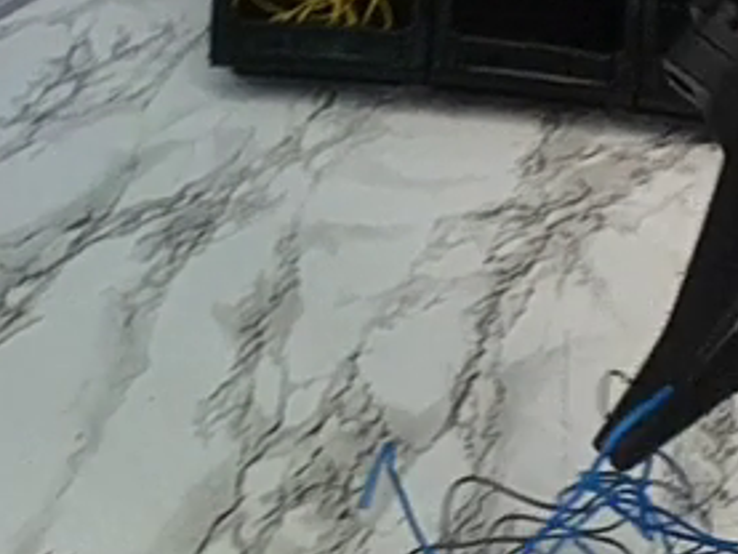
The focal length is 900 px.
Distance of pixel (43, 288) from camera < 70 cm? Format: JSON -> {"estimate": true}
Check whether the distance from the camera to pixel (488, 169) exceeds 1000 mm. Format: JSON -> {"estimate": false}
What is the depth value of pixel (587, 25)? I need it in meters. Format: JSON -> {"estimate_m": 0.565}
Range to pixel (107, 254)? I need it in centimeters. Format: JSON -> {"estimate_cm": 41.5}
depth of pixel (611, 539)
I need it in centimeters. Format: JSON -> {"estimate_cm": 34.2}
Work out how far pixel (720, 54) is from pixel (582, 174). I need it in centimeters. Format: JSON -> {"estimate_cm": 31.5}
